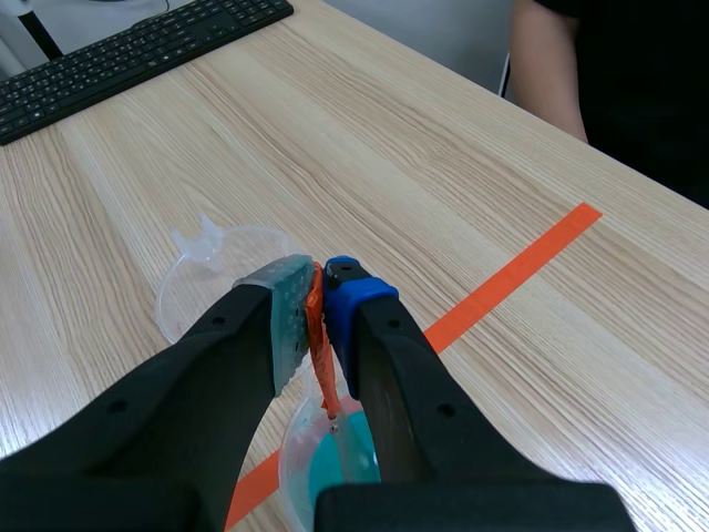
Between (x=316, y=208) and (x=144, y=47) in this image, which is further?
(x=144, y=47)

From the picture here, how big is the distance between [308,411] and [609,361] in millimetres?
215

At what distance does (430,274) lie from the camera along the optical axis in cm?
35.6

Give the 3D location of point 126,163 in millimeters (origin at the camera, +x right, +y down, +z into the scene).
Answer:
(-261, -112, 478)

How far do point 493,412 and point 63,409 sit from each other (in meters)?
0.32

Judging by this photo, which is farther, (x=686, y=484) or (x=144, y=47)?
(x=144, y=47)

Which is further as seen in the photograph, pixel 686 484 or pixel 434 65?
pixel 434 65

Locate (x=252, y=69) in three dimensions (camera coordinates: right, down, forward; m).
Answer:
(-0.140, -0.251, 0.554)

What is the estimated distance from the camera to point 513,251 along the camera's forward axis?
35.9cm

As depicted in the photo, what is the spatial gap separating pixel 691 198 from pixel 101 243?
63.0cm

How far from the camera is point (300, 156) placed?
0.45 meters

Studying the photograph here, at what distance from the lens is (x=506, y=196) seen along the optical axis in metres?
0.39

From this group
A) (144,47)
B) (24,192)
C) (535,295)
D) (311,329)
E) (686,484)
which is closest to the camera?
(311,329)

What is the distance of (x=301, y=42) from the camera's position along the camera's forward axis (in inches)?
22.75

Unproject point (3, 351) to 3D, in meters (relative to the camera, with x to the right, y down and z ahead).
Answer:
(-0.300, 0.074, 0.359)

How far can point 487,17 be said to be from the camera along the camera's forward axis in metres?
0.74

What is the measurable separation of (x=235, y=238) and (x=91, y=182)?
0.28 m

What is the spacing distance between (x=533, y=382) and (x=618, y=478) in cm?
7.2

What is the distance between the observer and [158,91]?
551mm

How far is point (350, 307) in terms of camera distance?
0.332ft

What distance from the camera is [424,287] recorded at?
0.35m

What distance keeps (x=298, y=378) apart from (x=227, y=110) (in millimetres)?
349

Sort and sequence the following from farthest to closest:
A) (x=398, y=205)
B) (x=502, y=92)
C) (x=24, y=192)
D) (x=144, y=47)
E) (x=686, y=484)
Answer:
(x=502, y=92) > (x=144, y=47) > (x=24, y=192) > (x=398, y=205) > (x=686, y=484)
